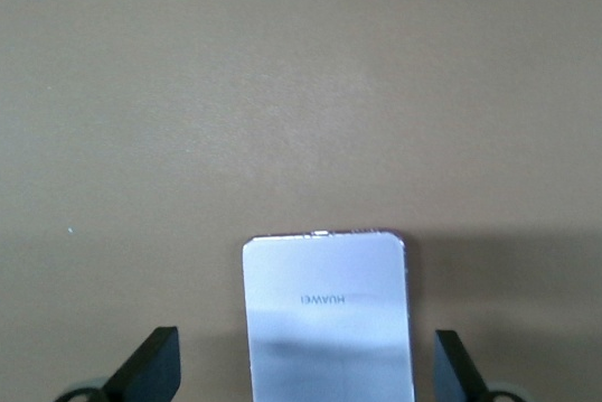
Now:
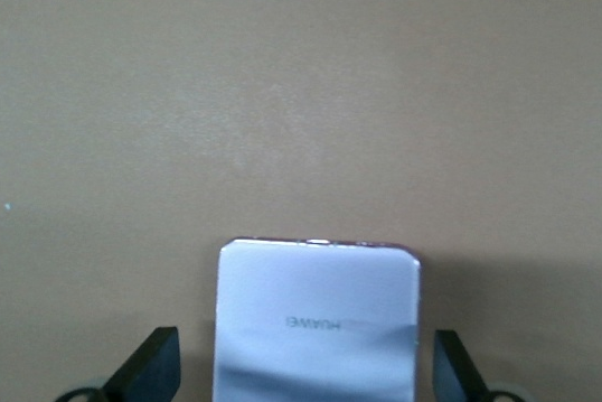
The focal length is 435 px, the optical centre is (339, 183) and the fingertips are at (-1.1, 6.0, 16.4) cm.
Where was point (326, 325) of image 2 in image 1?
[333, 300]
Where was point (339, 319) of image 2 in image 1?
[343, 294]
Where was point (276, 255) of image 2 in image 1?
[287, 247]
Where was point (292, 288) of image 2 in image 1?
[303, 272]
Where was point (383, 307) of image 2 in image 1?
[378, 281]
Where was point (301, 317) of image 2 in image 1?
[313, 295]
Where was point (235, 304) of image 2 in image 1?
[259, 289]
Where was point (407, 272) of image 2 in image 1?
[395, 251]
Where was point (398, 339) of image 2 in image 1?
[393, 306]
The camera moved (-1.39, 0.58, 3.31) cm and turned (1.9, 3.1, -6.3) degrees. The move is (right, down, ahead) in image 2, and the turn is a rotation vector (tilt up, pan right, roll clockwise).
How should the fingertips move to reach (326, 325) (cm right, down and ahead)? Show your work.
In image 1: (333, 300)
Lens distortion: small
Corrected for the turn = (333, 300) rotated by (-1.9, -3.1, 6.3) degrees = (296, 313)
Shift in x = 296 - 326 = -30 px
Pixels from centre = 296 - 339 = -43 px
Depth = (focal length * move right - pixels from centre * move ahead) / shift = (435 * (-1.39) - (-43) * 3.31) / (-30) = (-604.65 - (-142.33)) / (-30) = -462.32 / (-30) = 15.4 cm
Right of the camera = (x - centre x) * depth / focal length = (326 - 339) * 15.4 / 435 = -0.5 cm
Down from the camera = (y - centre y) * depth / focal length = (325 - 183) * 15.4 / 435 = 5.0 cm
From the fingertips = (right, down, depth) - fingertips = (-0.5, 5.0, 15.4) - (-1.1, 6.0, 16.4) = (0.6, -1.0, -1.0) cm
Between the fingers? yes
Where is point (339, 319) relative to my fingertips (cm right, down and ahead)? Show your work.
In image 1: (343, 294)
Lens distortion: small
Corrected for the turn = (343, 294) rotated by (-1.9, -3.1, 6.3) degrees = (306, 308)
Shift in x = 306 - 339 = -33 px
Pixels from centre = 306 - 339 = -33 px
Depth = (focal length * move right - pixels from centre * move ahead) / shift = (435 * (-1.39) - (-33) * 3.31) / (-33) = (-604.65 - (-109.23)) / (-33) = -495.42 / (-33) = 15.0 cm
Right of the camera = (x - centre x) * depth / focal length = (339 - 339) * 15.0 / 435 = 0.0 cm
Down from the camera = (y - centre y) * depth / focal length = (319 - 183) * 15.0 / 435 = 4.7 cm
From the fingertips = (right, down, depth) - fingertips = (0.0, 4.7, 15.0) - (-1.1, 6.0, 16.4) = (1.1, -1.3, -1.4) cm
Between the fingers? maybe
